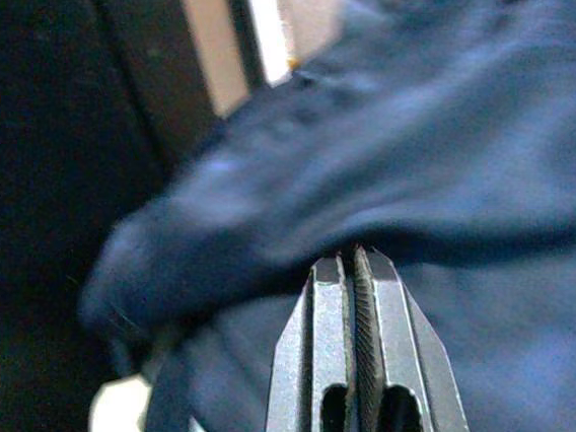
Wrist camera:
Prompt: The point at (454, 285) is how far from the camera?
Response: The point at (454, 285) lies at roughly 98 mm from the camera.

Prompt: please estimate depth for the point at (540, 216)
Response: The camera's distance to the point at (540, 216) comes out to 96 mm.

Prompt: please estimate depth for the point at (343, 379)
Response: The depth of the point at (343, 379) is 65 mm.

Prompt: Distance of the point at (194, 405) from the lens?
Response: From where the picture was taken, the point at (194, 405) is about 100 mm away.

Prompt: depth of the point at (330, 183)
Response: The distance between the lens and the point at (330, 183) is 114 mm.

